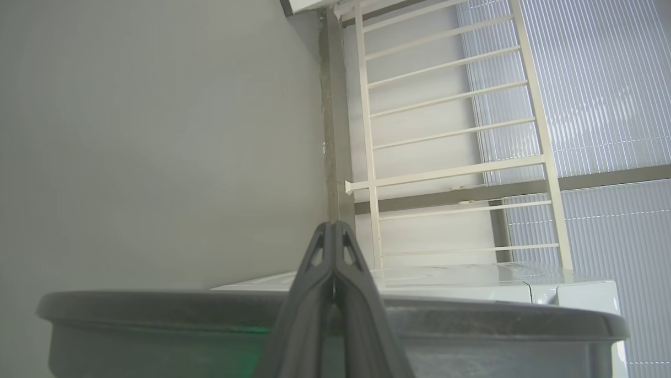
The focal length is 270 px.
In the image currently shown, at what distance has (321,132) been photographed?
1.311 metres

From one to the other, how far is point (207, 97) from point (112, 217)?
39.0cm

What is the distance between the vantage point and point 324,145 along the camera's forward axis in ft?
4.260

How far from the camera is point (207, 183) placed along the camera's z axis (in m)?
0.697

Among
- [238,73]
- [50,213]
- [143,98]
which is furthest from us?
[238,73]

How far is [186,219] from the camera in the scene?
0.631 m

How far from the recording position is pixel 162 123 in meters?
0.603

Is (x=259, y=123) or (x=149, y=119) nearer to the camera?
(x=149, y=119)

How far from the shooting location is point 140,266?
1.728 feet

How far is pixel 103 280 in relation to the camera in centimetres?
46.7

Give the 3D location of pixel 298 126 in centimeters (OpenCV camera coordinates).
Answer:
(-15.8, -26.1, 112.1)

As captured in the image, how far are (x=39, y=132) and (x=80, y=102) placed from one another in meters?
0.086

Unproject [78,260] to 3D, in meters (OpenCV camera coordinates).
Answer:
(-0.429, 0.120, 0.439)

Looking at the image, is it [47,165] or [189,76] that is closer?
[47,165]

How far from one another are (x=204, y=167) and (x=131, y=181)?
17.9 centimetres

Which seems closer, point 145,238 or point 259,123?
point 145,238

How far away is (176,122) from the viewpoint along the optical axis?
0.633 metres

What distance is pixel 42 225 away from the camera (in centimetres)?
40.1

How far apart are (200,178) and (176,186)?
6.8cm

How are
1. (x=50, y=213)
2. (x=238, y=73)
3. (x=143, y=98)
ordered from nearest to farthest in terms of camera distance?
(x=50, y=213), (x=143, y=98), (x=238, y=73)

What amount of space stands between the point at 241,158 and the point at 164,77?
0.282 meters

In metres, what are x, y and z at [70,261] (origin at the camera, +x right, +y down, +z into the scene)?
(-0.433, 0.119, 0.429)

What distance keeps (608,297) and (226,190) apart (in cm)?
83.3
